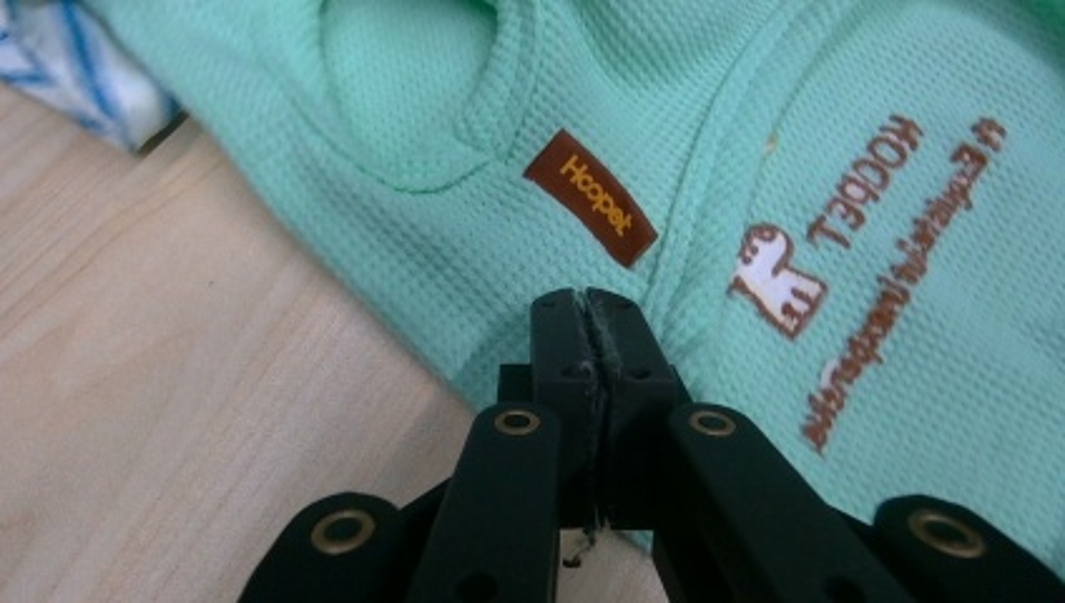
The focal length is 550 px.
Width of the brown tag please.
Close to 1.3 centimetres.
Camera distance of the brown tag?
I'd say 12.2 centimetres.
Determine the length of the brown tag.
Estimated 3.2 centimetres.
Can you measure the small mint-green garment seen at [827, 134] to the brown tag seen at [566, 169]?
I'd say 6.8 centimetres.
